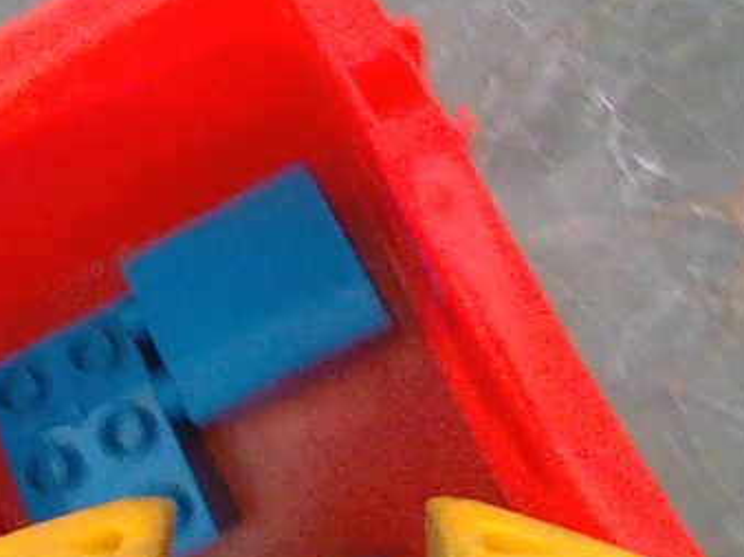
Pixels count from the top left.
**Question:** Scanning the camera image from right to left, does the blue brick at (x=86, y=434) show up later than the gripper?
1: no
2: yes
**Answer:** 2

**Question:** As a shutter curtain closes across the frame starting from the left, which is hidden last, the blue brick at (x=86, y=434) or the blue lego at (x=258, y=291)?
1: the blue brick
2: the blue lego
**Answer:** 2

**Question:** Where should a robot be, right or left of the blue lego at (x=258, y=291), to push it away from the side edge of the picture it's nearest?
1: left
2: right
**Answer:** 1

